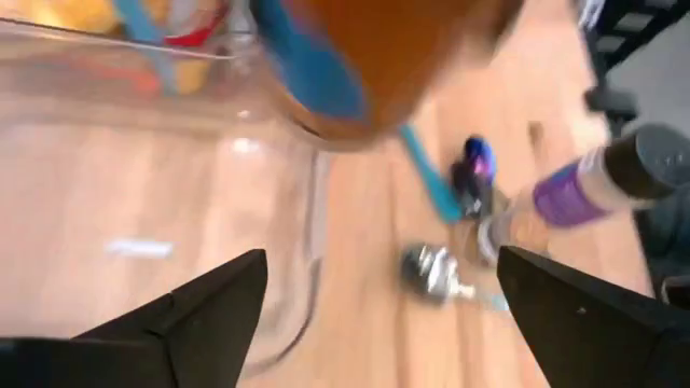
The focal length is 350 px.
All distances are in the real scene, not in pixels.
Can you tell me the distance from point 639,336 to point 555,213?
23.7 centimetres

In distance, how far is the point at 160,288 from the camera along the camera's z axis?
0.774ft

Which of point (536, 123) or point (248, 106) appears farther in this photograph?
point (536, 123)

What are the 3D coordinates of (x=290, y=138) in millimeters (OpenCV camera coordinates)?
(-47, -48, 288)

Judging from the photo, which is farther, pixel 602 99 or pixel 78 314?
pixel 602 99

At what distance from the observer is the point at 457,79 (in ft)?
1.108

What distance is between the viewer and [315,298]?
0.823 ft

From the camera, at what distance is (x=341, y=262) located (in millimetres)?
262

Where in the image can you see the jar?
(376, 65)

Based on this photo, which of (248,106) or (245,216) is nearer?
(245,216)

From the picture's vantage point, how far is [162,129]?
0.894 feet

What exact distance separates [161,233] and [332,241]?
0.123 meters

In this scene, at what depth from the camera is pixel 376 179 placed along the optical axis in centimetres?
28.9

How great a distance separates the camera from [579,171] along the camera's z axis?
0.790ft

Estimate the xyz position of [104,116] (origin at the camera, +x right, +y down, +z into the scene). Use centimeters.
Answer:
(-18.9, -6.2, 26.8)

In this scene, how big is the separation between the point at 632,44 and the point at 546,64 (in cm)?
32.2

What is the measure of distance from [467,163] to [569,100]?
15.9 centimetres

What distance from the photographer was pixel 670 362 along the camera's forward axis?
0.180 ft
